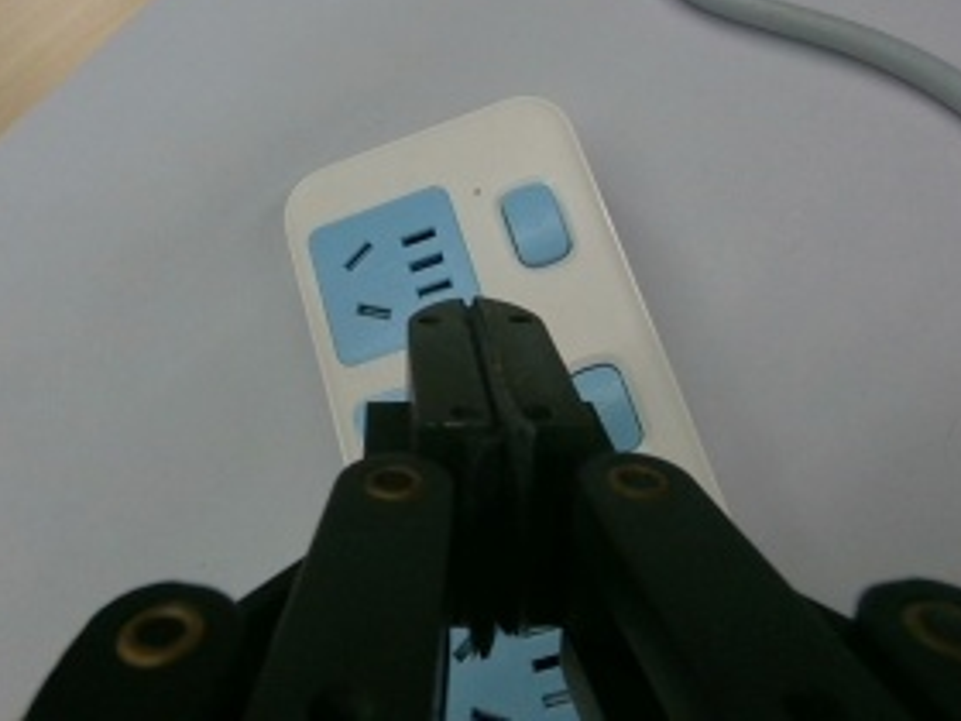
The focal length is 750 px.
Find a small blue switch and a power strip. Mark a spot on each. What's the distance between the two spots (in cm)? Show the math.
Small blue switch: at (533, 207), depth ≈ 16.3 cm
Power strip: at (461, 214), depth ≈ 16.8 cm
Offset across the image ≈ 1.6 cm
Depth offset = 16.8 − 16.3 = 0.5 cm
Straight-line distance = √(offset across the image² + depth offset²) = √(1.6² + 0.5²) = 1.7 cm
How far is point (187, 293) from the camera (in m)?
0.212
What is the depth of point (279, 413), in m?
0.197
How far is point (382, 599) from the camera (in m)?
0.057
